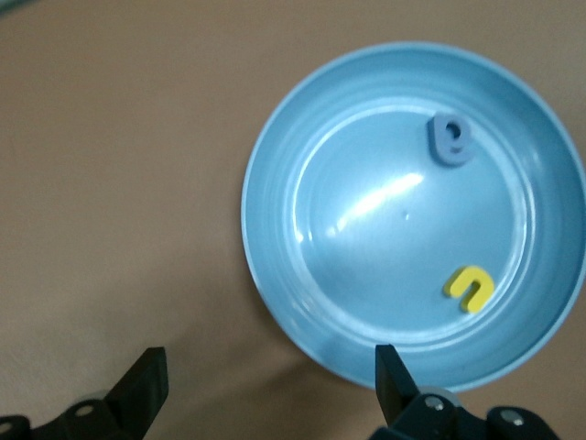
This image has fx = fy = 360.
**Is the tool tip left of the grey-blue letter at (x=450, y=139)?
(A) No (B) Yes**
B

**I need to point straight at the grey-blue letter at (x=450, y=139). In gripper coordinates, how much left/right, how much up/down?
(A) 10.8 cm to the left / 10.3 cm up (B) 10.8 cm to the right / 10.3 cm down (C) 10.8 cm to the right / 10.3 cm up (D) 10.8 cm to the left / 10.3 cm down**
C

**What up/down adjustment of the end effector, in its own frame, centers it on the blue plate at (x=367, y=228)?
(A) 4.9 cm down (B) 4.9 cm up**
B

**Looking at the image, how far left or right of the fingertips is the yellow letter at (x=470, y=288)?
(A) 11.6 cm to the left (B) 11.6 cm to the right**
B

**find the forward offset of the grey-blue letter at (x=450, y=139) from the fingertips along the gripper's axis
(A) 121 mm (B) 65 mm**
B

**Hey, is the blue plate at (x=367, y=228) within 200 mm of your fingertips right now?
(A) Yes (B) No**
A

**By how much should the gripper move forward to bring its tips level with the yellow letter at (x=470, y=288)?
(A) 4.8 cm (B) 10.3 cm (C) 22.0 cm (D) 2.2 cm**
A

